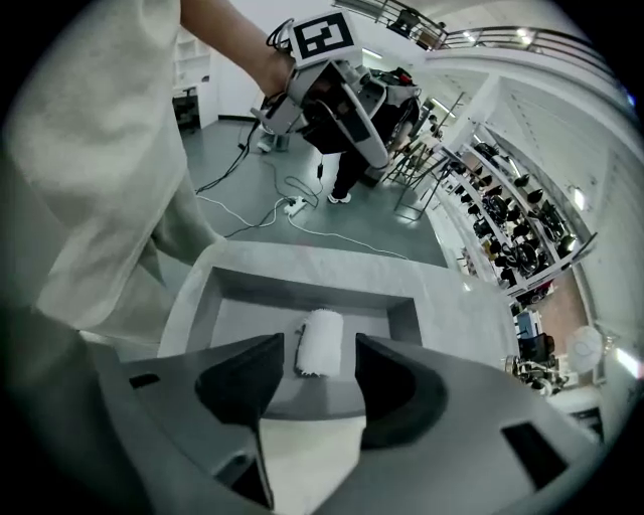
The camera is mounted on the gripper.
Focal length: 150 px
The real-world distance between the roll at pixel [320, 342] and the spot at [437, 296] is approximately 28.7 cm.
Measured from the camera, the spot at [428, 178] is 197.2 cm away.
In camera coordinates, the roll at pixel [320, 342] has a depth of 13.5 cm.
From the lens, the spot at [350, 198] is about 157.9 cm away.
The camera sees the spot at [247, 326] at a depth of 16.2 cm.
The distance from the camera to the spot at [268, 262] is 21.0 cm.
